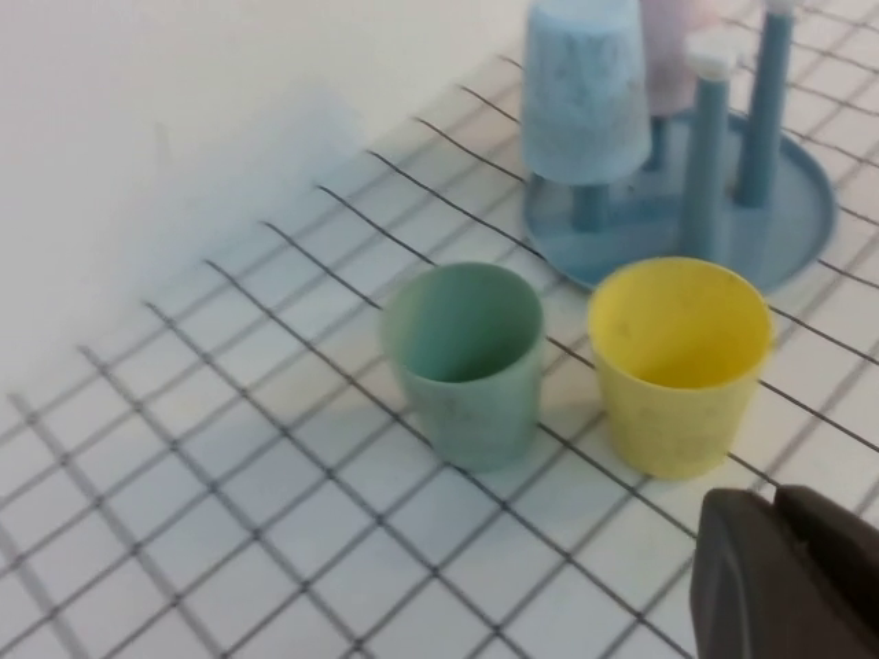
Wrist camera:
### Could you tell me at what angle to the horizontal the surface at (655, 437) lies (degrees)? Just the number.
82

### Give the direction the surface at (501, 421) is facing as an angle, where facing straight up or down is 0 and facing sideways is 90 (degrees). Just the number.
80

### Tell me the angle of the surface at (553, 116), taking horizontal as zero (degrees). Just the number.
80

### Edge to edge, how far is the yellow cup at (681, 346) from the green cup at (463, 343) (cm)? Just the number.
2.1

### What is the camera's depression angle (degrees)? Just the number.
46

